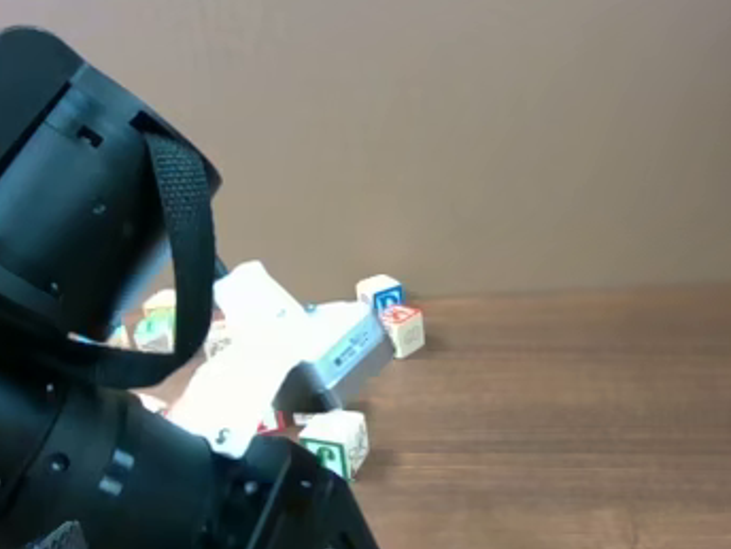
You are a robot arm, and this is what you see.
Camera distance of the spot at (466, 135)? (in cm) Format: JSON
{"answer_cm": 58.1}
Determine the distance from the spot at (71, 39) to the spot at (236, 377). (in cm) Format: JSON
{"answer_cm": 47.6}
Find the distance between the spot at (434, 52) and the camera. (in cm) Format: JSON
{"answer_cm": 56.1}
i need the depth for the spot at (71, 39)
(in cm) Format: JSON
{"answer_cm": 60.4}
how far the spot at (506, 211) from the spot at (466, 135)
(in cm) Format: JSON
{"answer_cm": 7.5}
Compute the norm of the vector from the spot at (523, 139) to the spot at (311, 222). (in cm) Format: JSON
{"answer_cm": 20.1}
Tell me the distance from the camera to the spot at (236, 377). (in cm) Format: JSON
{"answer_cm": 23.8}
